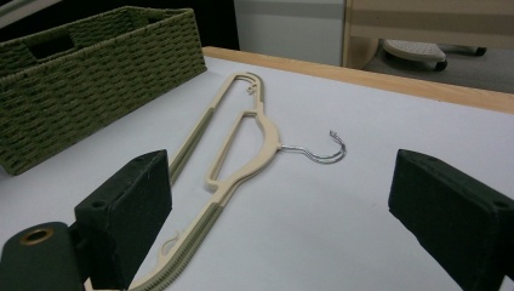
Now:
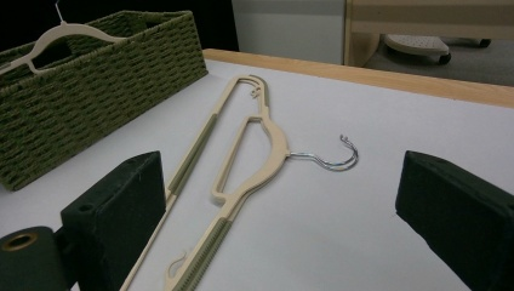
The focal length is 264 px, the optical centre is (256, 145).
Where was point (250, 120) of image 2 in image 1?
[245, 115]
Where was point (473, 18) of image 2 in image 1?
[468, 26]
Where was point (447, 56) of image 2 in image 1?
[444, 63]
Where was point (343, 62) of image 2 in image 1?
[341, 64]
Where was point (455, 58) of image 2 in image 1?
[451, 66]
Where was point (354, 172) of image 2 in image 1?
[342, 165]
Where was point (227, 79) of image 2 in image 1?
[225, 76]
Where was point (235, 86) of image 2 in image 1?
[233, 83]
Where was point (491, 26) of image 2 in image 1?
[485, 34]
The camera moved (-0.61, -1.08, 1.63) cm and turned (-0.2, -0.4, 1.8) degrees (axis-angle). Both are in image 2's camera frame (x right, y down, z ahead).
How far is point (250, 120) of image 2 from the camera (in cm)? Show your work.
In image 1: (245, 115)
Lens distortion: small
With the camera's turn undone = (245, 115) rotated by (0.2, 0.4, -1.8) degrees = (246, 114)
Shift in y = 114 - 120 = -6 px, too small to triangulate
Depth by eye ~ 38.9 cm
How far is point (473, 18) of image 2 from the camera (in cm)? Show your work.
In image 1: (468, 26)
Lens distortion: small
With the camera's turn undone = (468, 26) rotated by (0.2, 0.4, -1.8) degrees = (468, 18)
Shift in x = 468 - 473 = -5 px, too small to triangulate
Depth by eye ~ 109.1 cm
